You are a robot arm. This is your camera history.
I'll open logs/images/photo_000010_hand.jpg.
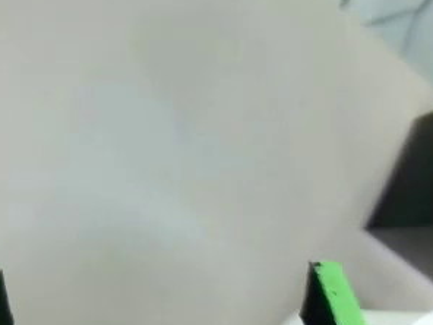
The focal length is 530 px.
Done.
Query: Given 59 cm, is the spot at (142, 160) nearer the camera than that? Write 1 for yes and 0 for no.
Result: 1
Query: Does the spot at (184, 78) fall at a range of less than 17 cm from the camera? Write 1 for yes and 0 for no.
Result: 0
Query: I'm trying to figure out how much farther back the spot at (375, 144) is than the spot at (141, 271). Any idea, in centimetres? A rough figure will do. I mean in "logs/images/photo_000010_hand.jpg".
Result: 7 cm
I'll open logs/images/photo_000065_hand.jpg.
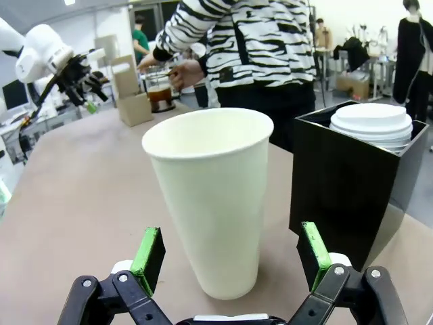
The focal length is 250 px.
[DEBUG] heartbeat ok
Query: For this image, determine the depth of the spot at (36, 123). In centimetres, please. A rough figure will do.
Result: 182 cm
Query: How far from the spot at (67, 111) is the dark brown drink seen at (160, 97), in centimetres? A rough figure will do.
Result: 172 cm
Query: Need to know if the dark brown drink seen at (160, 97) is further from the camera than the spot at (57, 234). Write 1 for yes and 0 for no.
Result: 1
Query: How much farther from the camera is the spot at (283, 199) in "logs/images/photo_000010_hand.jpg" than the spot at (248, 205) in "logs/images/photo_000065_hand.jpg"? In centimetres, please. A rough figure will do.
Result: 25 cm
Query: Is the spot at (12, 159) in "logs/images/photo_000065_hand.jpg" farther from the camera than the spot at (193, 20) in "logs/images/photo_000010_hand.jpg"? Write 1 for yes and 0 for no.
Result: 1
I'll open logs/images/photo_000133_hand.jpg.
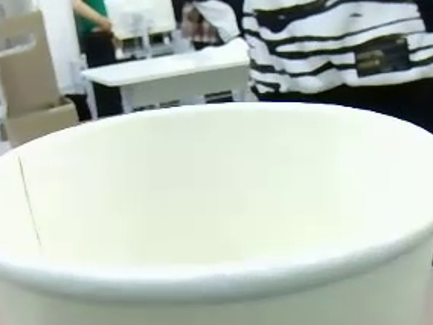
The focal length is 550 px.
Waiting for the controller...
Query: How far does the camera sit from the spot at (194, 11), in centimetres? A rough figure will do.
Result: 352 cm
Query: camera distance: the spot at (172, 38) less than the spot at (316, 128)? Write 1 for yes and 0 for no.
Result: 0
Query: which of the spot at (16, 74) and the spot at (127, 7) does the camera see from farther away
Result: The spot at (127, 7)
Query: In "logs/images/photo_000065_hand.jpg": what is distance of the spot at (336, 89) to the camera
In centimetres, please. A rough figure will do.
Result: 422 cm
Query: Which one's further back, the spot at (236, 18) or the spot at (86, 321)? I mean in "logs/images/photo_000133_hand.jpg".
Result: The spot at (236, 18)
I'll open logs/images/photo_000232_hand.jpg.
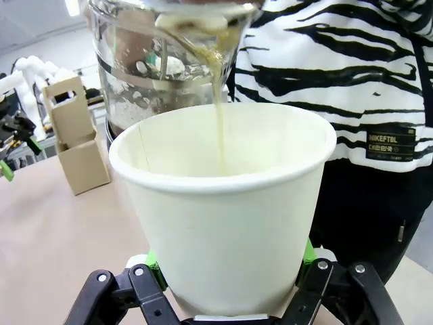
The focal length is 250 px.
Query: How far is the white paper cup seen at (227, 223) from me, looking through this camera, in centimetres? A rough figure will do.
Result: 7 cm
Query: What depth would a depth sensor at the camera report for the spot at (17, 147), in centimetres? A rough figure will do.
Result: 164 cm
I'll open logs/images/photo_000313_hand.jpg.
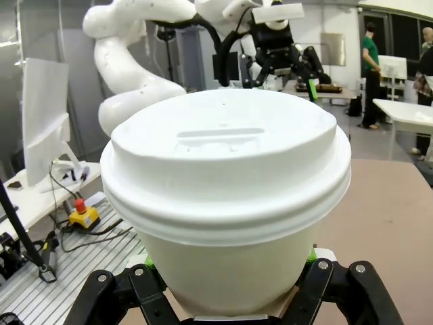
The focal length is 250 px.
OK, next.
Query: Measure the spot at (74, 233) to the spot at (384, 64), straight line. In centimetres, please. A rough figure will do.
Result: 494 cm
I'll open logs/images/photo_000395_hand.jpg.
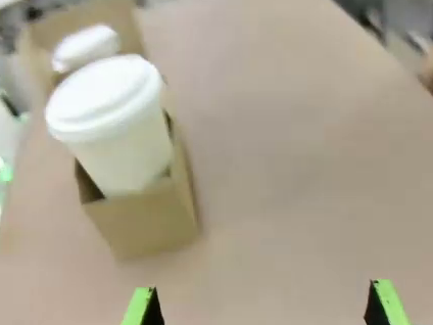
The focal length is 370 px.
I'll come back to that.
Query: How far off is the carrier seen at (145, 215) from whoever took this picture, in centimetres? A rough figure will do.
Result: 31 cm
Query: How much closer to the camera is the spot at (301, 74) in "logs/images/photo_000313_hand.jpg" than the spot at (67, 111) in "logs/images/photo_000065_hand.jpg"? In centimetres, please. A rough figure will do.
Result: 161 cm
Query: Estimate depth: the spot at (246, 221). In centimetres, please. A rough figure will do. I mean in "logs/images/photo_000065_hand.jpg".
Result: 16 cm
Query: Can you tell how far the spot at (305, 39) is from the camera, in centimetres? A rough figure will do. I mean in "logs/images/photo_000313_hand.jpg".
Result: 494 cm
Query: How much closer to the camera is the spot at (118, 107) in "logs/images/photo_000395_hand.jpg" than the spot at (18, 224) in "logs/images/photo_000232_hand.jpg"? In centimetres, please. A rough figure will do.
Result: 10 cm
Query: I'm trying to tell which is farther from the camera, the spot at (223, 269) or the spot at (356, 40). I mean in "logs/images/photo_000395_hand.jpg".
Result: The spot at (356, 40)
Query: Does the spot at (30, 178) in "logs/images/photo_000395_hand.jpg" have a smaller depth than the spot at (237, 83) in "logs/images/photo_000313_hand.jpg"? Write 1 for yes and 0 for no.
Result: 1
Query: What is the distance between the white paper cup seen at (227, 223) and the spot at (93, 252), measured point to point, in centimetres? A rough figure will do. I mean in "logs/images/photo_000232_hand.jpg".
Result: 29 cm
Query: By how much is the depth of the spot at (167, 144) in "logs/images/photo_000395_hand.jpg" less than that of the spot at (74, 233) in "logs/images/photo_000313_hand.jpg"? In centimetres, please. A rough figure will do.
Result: 41 cm
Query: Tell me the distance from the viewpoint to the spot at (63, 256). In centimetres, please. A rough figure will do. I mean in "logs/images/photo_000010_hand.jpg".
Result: 35 cm
